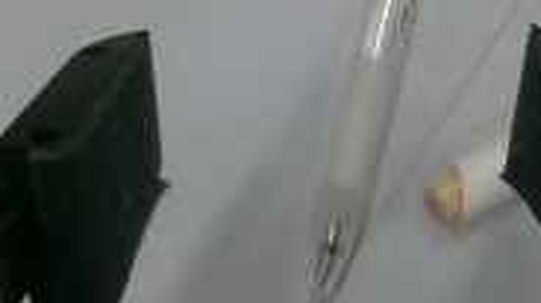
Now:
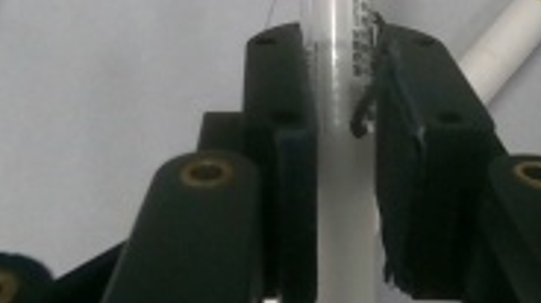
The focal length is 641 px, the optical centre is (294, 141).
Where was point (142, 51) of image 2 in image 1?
out of view
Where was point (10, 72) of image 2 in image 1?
out of view
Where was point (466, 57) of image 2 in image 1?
out of view
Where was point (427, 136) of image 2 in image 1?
on the gripper
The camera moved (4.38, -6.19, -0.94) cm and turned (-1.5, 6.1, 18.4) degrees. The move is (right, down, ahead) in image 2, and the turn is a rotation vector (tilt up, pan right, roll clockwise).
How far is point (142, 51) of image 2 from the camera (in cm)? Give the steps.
In image 1: out of view, so can't triangulate
Depth ≈ 18.0 cm
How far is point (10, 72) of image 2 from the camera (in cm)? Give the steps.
In image 1: out of view, so can't triangulate
Depth ≈ 17.9 cm
